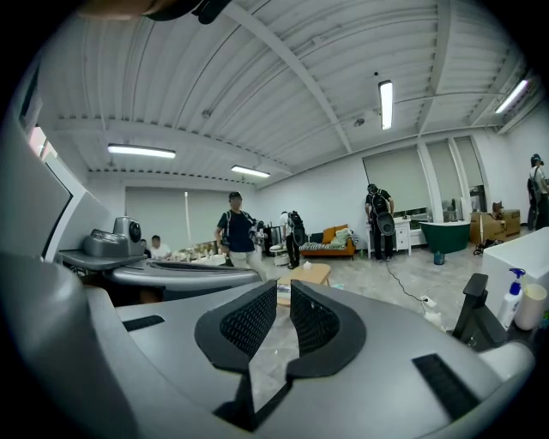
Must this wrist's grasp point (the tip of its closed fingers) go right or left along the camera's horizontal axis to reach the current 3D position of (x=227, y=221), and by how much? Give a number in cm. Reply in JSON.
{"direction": "left", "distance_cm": 61.0}

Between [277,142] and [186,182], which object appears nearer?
[277,142]

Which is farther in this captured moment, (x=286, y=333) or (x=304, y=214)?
(x=304, y=214)

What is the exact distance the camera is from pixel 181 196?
327.1cm

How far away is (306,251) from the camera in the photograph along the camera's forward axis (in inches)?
136.47

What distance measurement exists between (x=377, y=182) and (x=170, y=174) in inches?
216.69

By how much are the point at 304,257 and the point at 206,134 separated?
3747mm

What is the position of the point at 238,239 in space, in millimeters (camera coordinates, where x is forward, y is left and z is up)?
(1540, 495, -261)

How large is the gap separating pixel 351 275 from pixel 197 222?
4.14m

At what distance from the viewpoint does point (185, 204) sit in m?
3.35

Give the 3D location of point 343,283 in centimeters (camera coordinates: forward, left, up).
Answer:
(181.8, -104.1, -103.9)

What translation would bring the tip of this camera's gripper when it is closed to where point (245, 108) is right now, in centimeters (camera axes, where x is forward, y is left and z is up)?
(143.0, 47.2, 167.1)

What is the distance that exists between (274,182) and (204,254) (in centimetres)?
339.0

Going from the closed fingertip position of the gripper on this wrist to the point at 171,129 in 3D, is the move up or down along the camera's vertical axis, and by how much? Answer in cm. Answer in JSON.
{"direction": "up", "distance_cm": 148.1}

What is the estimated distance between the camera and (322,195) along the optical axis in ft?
12.06

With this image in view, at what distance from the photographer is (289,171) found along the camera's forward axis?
382.5 centimetres

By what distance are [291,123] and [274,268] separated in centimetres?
314.5

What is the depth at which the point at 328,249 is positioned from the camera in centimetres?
300.6

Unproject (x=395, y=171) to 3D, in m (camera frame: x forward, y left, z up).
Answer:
(2.464, -2.925, 1.161)

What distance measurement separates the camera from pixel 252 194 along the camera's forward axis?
5.04 m

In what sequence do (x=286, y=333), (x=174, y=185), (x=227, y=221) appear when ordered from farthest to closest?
(x=174, y=185)
(x=227, y=221)
(x=286, y=333)

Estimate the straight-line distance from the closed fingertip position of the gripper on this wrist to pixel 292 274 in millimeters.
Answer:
1543

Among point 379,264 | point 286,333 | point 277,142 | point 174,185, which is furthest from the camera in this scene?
point 174,185

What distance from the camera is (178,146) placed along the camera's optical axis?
196.7 centimetres

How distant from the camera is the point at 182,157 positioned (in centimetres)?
235.6

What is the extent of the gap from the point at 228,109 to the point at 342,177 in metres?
3.11
